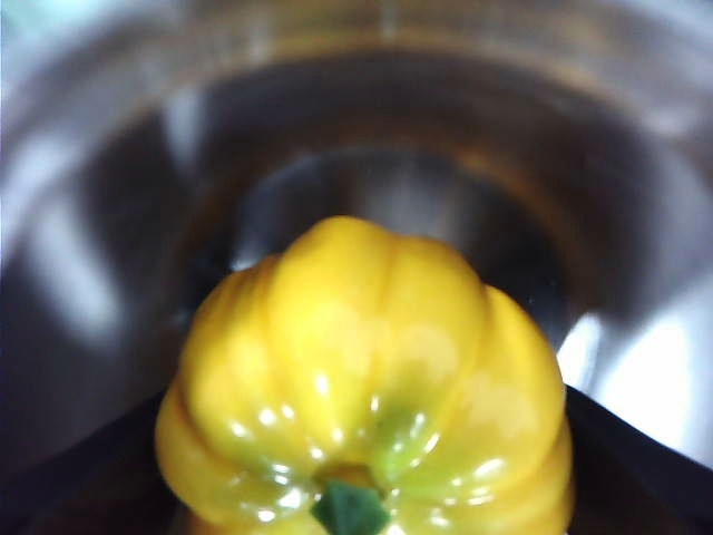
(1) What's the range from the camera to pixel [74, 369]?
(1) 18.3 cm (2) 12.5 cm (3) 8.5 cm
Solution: 2
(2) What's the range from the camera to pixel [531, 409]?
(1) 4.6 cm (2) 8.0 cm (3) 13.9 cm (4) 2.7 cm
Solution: 2
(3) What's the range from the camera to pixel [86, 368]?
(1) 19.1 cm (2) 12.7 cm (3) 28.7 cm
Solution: 2
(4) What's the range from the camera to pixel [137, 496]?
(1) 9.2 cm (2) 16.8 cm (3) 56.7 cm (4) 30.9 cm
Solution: 1
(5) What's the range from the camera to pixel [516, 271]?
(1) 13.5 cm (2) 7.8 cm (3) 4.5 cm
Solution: 1
